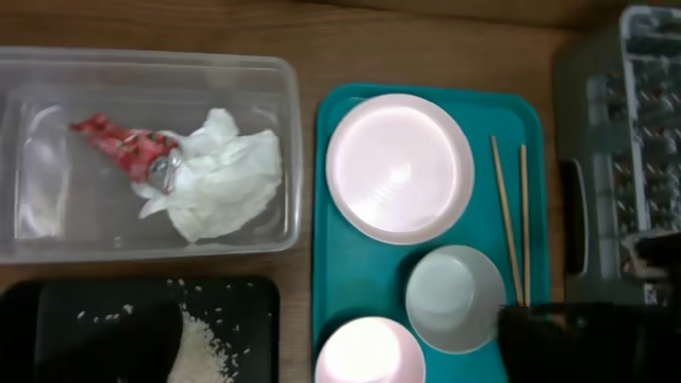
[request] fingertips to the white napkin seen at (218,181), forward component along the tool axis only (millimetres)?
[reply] about 275 mm
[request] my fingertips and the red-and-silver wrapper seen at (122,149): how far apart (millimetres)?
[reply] about 355 mm
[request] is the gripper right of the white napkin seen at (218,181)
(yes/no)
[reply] yes
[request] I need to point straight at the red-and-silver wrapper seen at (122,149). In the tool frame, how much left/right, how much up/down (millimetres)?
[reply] 228 mm left, 44 mm down
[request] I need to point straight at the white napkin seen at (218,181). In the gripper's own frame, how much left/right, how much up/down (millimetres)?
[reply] 135 mm left, 83 mm down
